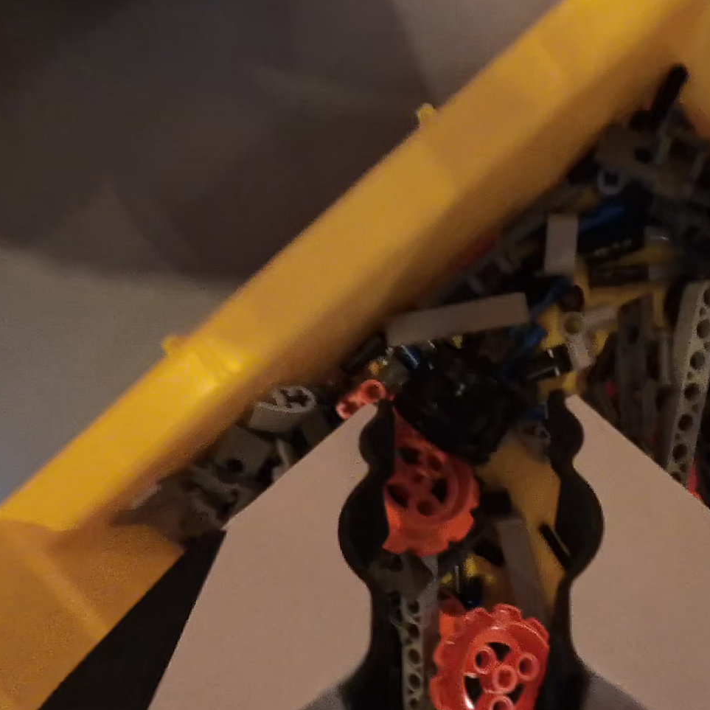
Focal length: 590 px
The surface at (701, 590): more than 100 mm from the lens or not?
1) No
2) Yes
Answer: 1) No
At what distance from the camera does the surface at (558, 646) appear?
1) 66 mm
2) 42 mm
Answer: 1) 66 mm
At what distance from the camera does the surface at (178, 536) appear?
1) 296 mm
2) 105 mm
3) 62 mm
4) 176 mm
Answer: 4) 176 mm
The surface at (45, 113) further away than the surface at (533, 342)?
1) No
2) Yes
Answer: 2) Yes
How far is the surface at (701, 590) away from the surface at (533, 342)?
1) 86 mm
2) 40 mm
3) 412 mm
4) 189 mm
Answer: 1) 86 mm
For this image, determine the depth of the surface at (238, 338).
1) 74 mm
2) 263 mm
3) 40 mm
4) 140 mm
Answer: 4) 140 mm
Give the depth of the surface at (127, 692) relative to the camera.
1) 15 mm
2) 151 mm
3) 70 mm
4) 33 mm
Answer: 3) 70 mm
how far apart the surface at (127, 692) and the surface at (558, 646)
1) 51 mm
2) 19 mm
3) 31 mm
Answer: 1) 51 mm
